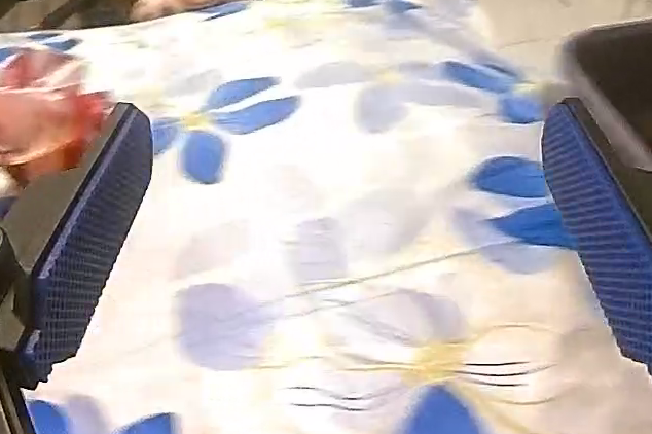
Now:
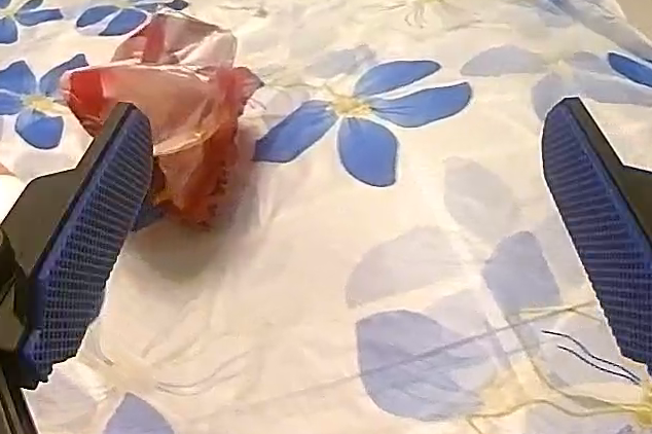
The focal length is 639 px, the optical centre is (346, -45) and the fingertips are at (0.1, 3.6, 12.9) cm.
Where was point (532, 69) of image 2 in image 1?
[361, 79]
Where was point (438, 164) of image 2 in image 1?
[260, 163]
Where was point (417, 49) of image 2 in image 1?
[259, 68]
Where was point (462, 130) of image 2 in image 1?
[285, 134]
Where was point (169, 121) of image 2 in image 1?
[31, 135]
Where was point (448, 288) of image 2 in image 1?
[251, 264]
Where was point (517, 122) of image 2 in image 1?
[337, 126]
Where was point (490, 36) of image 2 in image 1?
[328, 52]
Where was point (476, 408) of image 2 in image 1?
[262, 361]
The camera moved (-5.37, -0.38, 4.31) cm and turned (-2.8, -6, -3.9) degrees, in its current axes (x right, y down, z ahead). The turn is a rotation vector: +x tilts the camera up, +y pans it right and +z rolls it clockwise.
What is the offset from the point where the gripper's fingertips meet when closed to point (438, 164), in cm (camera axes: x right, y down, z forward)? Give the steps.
Match in image 1: (260, 163)
Lens distortion: too large to triangulate
Depth ≈ 24.8 cm
Right of the camera ≈ 3.7 cm
Down from the camera ≈ 8.5 cm
From the fingertips = (right, down, depth) - fingertips = (3.7, 8.5, 24.8) - (0.1, 3.6, 12.9) = (3.6, 4.9, 11.9) cm
Between the fingers? no
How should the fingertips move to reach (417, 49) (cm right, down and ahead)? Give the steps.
Match in image 1: (259, 68)
Lens distortion: small
Corrected for the turn = (259, 68) rotated by (2.8, 6, 3.9) degrees = (320, 31)
Shift in x = 320 - 417 = -97 px
Pixels from centre = 320 - 346 = -26 px
Depth = (focal length * move right - pixels from centre * move ahead) / shift = (639 * (-5.37) - (-26) * 4.31) / (-97) = (-3431.43 - (-112.06)) / (-97) = -3319.37 / (-97) = 34.2 cm
Right of the camera = (x - centre x) * depth / focal length = (417 - 346) * 34.2 / 639 = 3.8 cm
Down from the camera = (y - centre y) * depth / focal length = (49 - (-45)) * 34.2 / 639 = 5.0 cm
From the fingertips = (right, down, depth) - fingertips = (3.8, 5.0, 34.2) - (0.1, 3.6, 12.9) = (3.7, 1.4, 21.3) cm
Between the fingers? no
